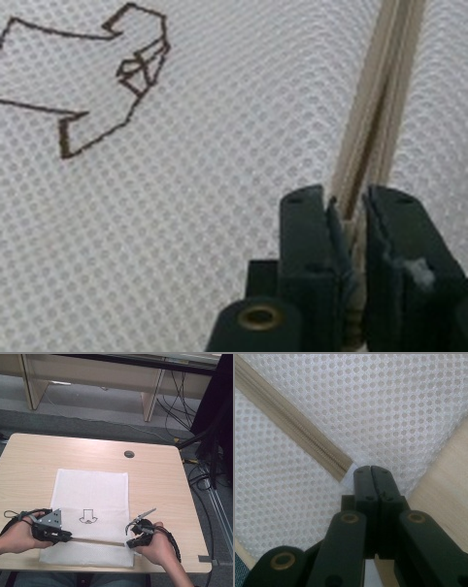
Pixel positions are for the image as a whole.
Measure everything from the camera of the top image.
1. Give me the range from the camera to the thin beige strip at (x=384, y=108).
16.5 cm
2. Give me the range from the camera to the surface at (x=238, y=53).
18.6 cm
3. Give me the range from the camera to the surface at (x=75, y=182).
17.2 cm
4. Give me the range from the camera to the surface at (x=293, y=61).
18.1 cm
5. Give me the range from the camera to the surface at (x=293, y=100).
17.3 cm
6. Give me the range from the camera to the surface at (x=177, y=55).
18.8 cm
